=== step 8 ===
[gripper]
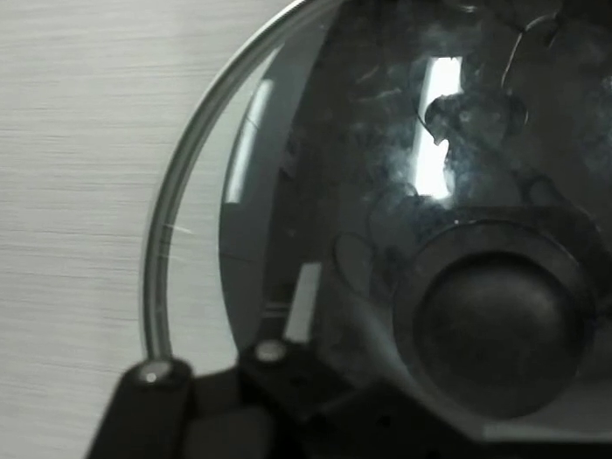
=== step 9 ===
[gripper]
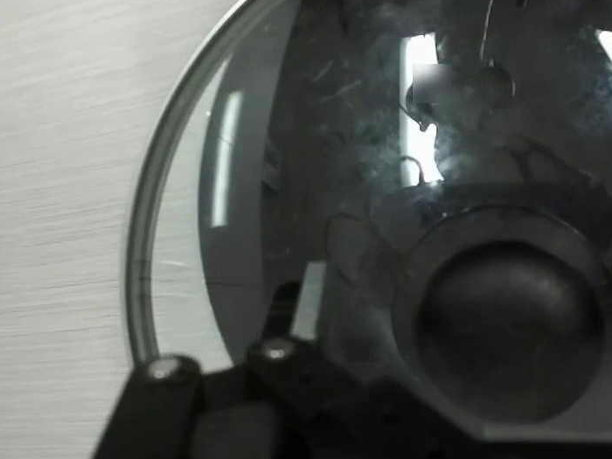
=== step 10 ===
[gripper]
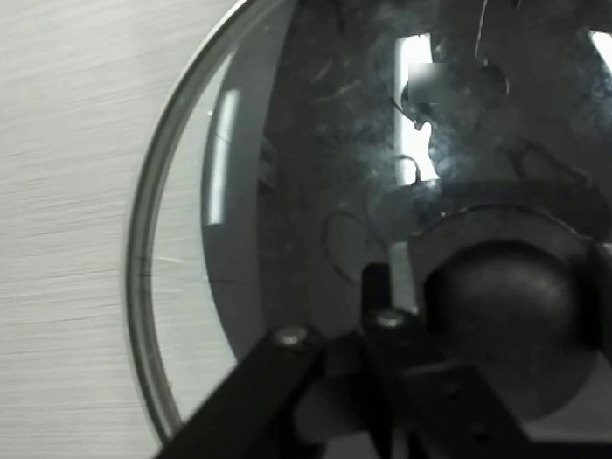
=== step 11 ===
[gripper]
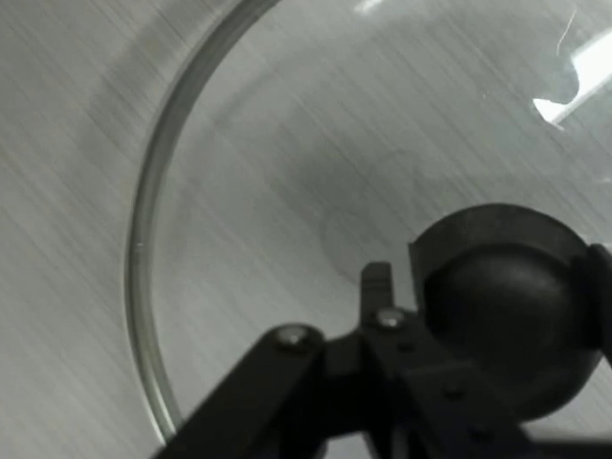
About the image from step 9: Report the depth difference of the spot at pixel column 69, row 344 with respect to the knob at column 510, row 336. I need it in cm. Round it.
about 28 centimeters
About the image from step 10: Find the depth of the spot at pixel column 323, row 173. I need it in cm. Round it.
about 22 centimeters
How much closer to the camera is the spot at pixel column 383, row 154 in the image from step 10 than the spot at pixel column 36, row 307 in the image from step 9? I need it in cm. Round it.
23 centimeters
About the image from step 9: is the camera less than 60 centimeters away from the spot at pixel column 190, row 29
yes
